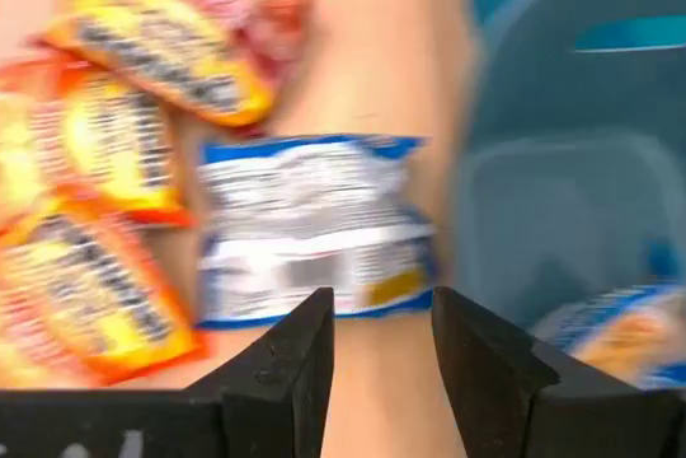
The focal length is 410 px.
Measured end to end, the orange noodle packet at column 74, row 256 is approximately 98 mm.
In the real scene, the tall teal bin at column 607, row 169 and the orange noodle packet at column 74, row 256 are separated by 306 mm, point to point.
Measured across, the orange noodle packet at column 74, row 256 comes to 57 mm.
Comparing the tall teal bin at column 607, row 169 and the orange noodle packet at column 74, row 256, the more distant object is the tall teal bin.
